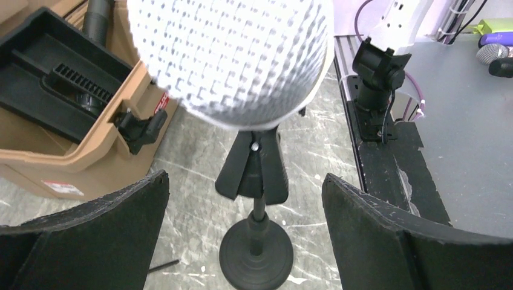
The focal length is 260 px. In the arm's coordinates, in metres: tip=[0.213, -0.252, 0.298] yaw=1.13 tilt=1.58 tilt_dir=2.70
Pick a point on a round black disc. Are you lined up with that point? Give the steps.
Round black disc: pixel (253, 273)
Where the gripper would land if lowered vertically: (245, 177)
Error right in the image ≈ -0.027 m, after correcting for the viewing angle (in raw pixels, the point is right of the landing spot)
Error up in the image ≈ 0.016 m, after correcting for the viewing angle (in raw pixels, the point is below the landing spot)
Image right, in the arm's axes = (cos(yaw), sin(yaw)) = (cos(1.13), sin(1.13)) = (0.427, 0.904)
Image up, in the arm's axes = (-sin(yaw), cos(yaw)) = (-0.904, 0.427)
Move = error right × image right + error up × image up = -0.027 × (0.427, 0.904) + 0.016 × (-0.904, 0.427) = (-0.026, -0.018) m
New position = tip + move = (0.213, -0.252) + (-0.026, -0.018) = (0.187, -0.270) m
Length of the move = √((-0.026)² + (-0.018)²) = 0.032 m
Lined up (within 0.02 m)? 0.032 ≥ 0.02, so no
